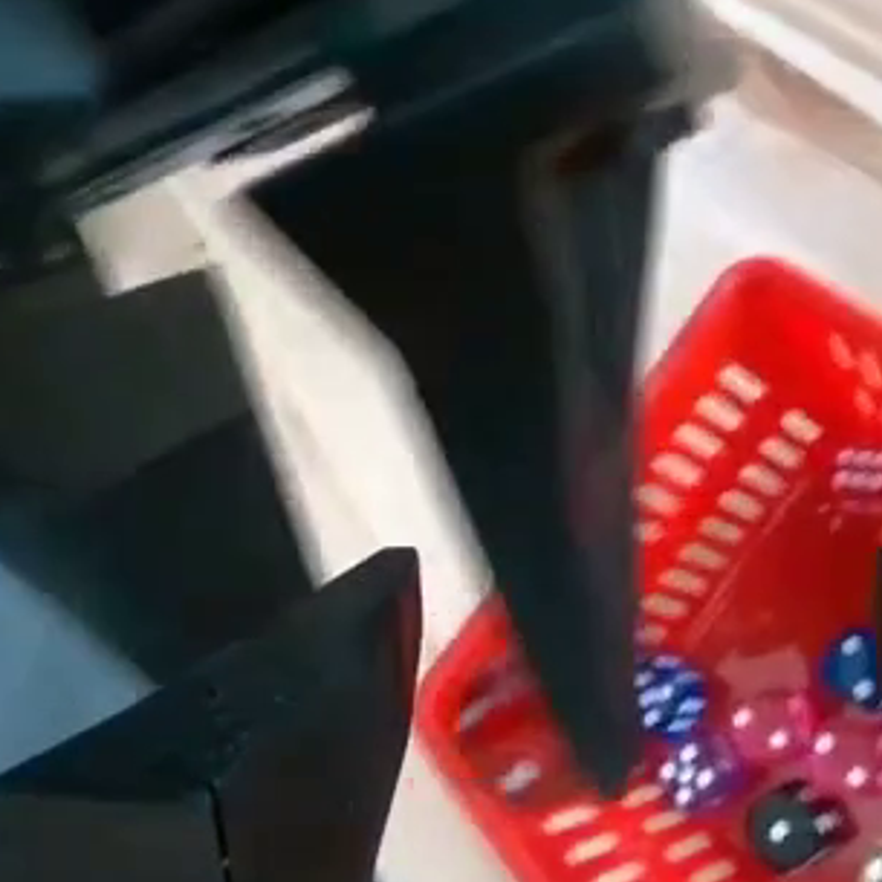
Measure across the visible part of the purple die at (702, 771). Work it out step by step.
Real span: about 1.6 cm
Opposite edges: (665, 790), (734, 755)
Apparent span = sqrt((734 - 665)^2 + (790 - 755)^2) = 77 px
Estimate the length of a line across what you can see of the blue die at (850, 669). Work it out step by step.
Real span: about 1.4 cm
Opposite edges: (844, 634), (858, 705)
Apparent span = sqrt((858 - 844)^2 + (705 - 634)^2) = 72 px
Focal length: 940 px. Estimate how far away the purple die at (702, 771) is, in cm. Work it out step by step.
Depth = focal length * real span / apparent span = 940 * 1.6 / 77 = 19.5 cm
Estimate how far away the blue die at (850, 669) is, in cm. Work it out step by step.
Depth = focal length * real span / apparent span = 940 * 1.4 / 72 = 18.3 cm
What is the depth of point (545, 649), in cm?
9.4
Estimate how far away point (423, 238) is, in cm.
7.1
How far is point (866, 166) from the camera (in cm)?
22.6
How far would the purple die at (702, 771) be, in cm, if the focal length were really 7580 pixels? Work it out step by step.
Depth = focal length * real span / apparent span = 7580 * 1.6 / 77 = 157.5 cm
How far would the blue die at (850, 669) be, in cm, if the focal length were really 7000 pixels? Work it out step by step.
Depth = focal length * real span / apparent span = 7000 * 1.4 / 72 = 136.1 cm
